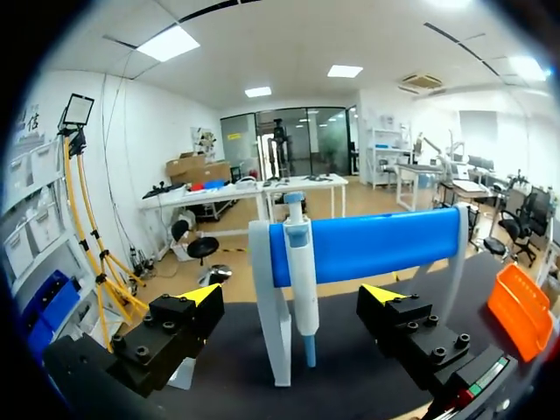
Roughly how far is the white-and-blue pipette at <304, 280> from the surface at <377, 279> in the actual scene?
[A] 157.3cm
[B] 314.0cm
-> A
Relative to the camera, is the surface at <430, 280> nearer than the white-and-blue pipette at <304, 280>?
[A] No
[B] Yes
-> A
Please compare the surface at <369, 213> and the surface at <185, 227> and say which is nearer to the camera.
[A] the surface at <185, 227>
[B] the surface at <369, 213>
-> A
How far do you reckon the surface at <369, 213> is from the surface at <307, 228>?
[A] 294.8cm
[B] 201.8cm
[C] 138.1cm
[D] 94.5cm
-> A
In this image, which is closer: the surface at <209, 150> or the surface at <377, 279>?
[A] the surface at <209, 150>
[B] the surface at <377, 279>
-> B
ok so the surface at <367, 367> and the surface at <307, 228>, which one is further away from the camera in this shot
[A] the surface at <367, 367>
[B] the surface at <307, 228>
-> A
